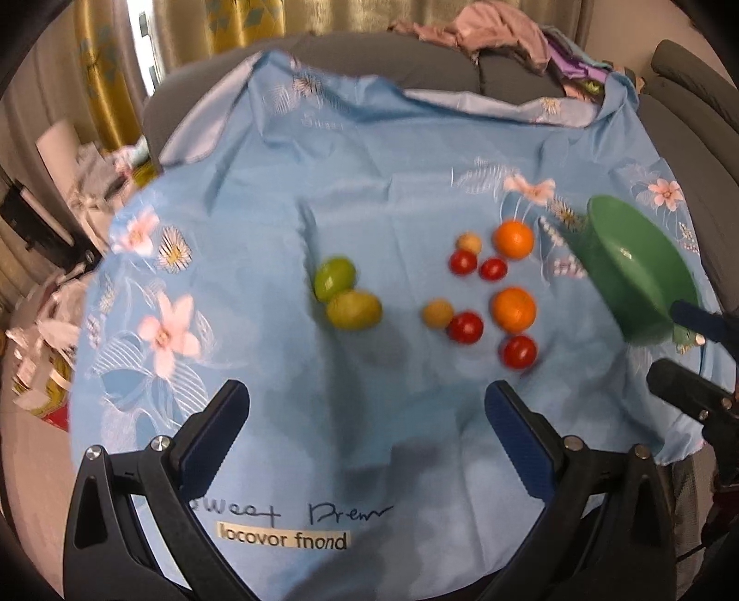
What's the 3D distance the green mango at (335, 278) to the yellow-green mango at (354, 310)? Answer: 3.8 cm
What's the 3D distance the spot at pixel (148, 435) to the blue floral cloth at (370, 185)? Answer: 34.7 cm
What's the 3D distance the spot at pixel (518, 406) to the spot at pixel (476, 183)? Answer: 32.7 cm
